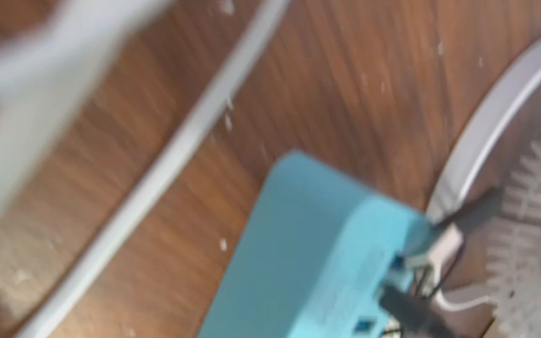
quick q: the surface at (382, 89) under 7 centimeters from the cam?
No.
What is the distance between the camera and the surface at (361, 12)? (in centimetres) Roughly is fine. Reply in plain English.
Roughly 14 centimeters from the viewpoint.
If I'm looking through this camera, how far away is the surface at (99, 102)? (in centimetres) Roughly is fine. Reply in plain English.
Somewhere near 9 centimeters.
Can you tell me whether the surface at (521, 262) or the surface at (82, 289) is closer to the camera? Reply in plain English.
The surface at (82, 289), by the look of it.
